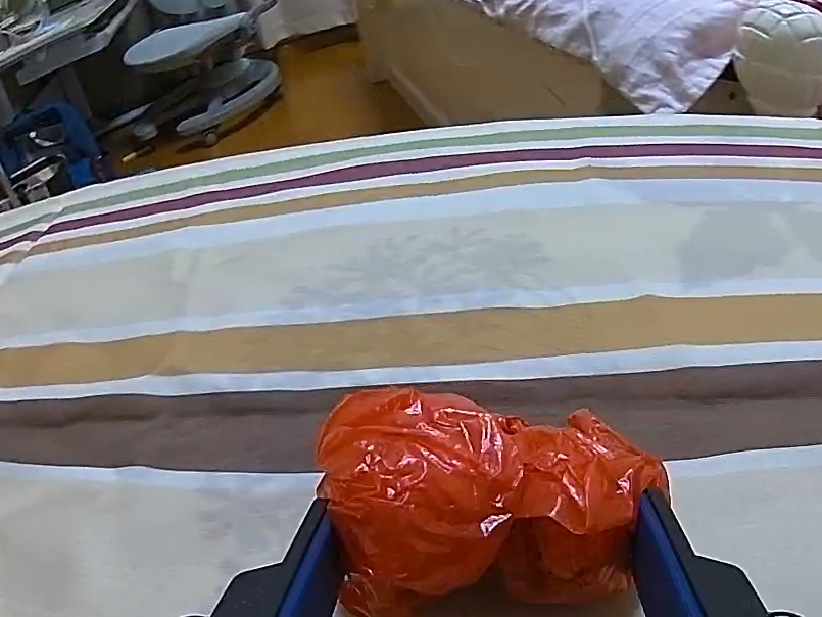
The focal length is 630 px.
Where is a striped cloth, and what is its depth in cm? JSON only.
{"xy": [82, 413], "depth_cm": 18.6}
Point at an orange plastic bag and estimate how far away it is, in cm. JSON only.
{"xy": [439, 491], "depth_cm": 10.4}
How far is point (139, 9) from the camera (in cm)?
193.5
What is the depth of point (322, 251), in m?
0.23
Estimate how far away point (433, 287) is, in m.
0.21
